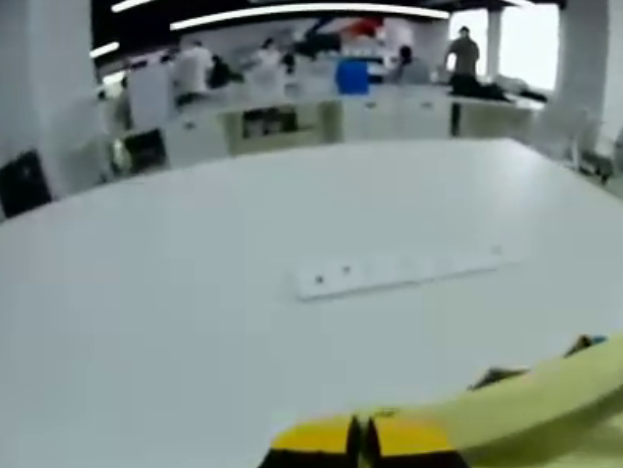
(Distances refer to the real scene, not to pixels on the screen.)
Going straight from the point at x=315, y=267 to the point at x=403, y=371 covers 0.6 ft.
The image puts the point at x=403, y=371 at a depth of 0.8 ft.
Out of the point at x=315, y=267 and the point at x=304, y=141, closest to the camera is the point at x=315, y=267.
